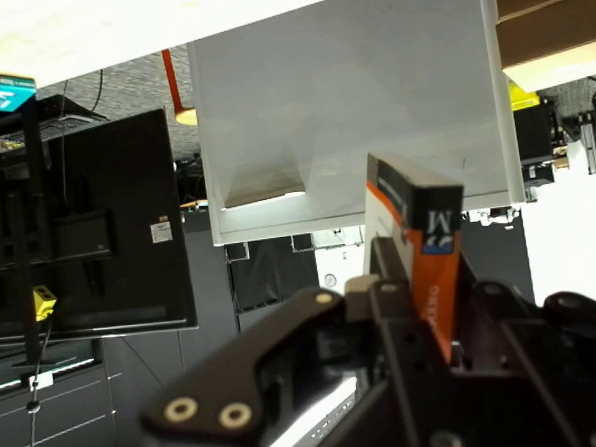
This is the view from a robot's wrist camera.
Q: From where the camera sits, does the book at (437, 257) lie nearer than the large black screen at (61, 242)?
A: Yep.
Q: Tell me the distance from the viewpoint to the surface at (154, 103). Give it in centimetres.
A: 386.1 centimetres.
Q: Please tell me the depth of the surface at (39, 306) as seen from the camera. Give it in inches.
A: 75.4 inches.
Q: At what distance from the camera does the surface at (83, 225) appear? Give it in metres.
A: 1.889 metres.
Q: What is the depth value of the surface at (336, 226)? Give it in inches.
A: 60.3 inches.
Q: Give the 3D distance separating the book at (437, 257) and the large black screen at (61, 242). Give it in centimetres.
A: 205.3 centimetres.
